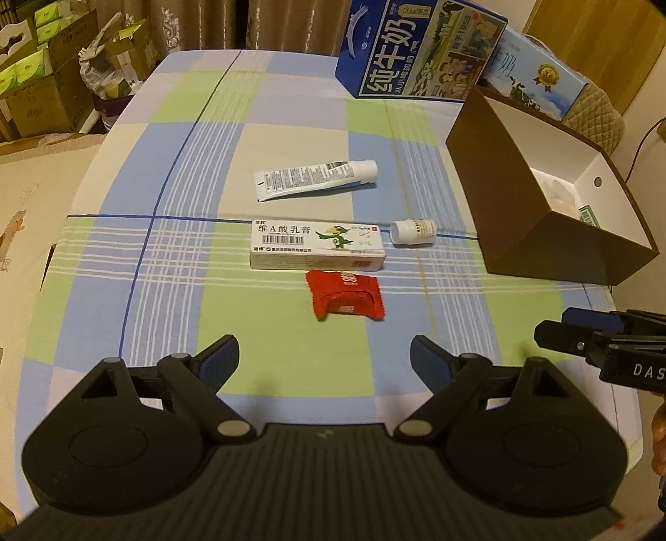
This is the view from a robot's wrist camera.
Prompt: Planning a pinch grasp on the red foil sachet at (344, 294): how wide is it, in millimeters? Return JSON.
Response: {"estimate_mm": 37}

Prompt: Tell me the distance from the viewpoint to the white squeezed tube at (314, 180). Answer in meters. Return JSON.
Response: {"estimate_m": 0.344}

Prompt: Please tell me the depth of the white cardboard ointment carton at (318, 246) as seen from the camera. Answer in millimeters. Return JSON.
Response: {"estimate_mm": 288}

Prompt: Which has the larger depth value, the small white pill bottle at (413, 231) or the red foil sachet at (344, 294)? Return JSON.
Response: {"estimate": "small white pill bottle"}

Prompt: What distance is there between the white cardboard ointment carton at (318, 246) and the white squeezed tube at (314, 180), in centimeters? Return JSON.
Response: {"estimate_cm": 9.7}

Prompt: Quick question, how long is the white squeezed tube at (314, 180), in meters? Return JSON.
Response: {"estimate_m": 0.143}

